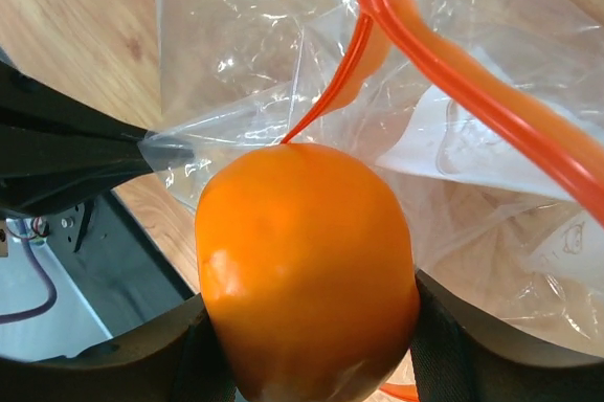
[INFO] the orange plastic fruit at (310, 295) depth value (mm): 90
[INFO] the orange plastic fruit at (310, 295) left-right offset (mm; use signs: + is right): -3
